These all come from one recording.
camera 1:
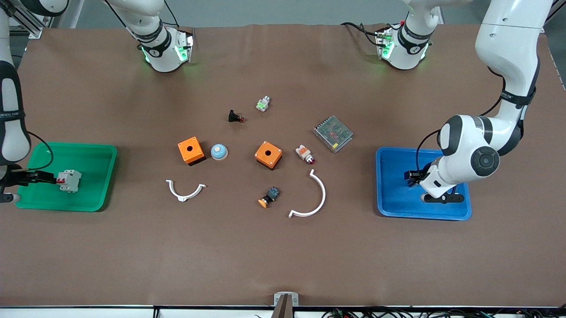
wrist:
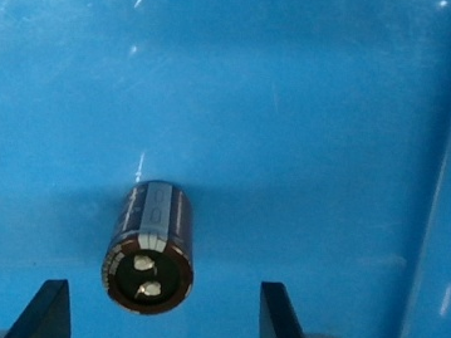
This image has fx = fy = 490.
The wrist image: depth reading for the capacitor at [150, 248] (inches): 6.1
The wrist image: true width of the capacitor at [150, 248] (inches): 1.1
